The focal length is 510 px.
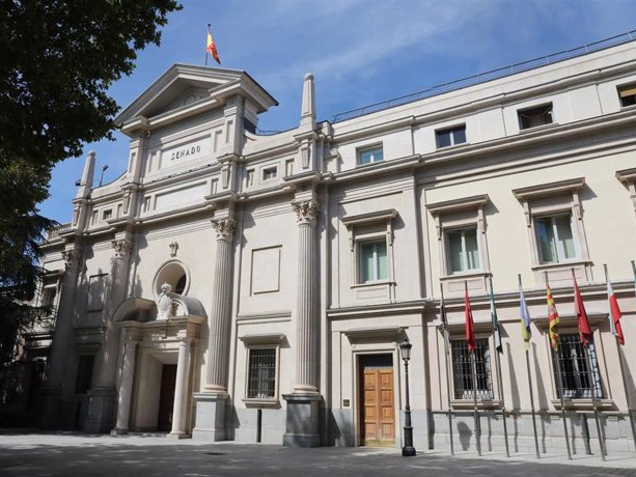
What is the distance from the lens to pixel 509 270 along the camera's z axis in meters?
16.2

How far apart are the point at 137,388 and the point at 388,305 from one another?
38.6ft

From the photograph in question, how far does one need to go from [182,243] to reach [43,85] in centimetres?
1362

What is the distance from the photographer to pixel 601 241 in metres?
15.2

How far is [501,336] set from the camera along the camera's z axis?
1576 centimetres

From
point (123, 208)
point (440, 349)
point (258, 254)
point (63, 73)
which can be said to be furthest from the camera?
point (123, 208)

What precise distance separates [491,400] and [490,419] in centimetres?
53

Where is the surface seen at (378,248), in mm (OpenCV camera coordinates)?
(2229, 366, 18909)

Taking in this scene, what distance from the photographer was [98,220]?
1061 inches

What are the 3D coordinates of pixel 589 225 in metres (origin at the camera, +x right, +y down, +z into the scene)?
(8.13, -0.39, 15.45)

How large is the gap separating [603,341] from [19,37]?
16.0 m

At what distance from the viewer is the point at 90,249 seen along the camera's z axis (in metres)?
26.5

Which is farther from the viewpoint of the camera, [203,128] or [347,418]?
[203,128]

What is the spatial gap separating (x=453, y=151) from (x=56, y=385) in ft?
69.1

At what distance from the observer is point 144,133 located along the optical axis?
26.3m

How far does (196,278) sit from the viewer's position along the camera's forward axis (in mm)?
22075

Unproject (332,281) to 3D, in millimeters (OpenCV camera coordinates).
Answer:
(538, 1611, 18996)

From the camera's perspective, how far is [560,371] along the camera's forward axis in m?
14.7

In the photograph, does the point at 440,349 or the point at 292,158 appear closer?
the point at 440,349

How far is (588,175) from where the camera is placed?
16.0m

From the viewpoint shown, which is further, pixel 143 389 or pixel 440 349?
pixel 143 389

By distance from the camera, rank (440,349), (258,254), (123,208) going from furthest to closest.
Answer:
1. (123,208)
2. (258,254)
3. (440,349)

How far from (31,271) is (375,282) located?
56.1ft
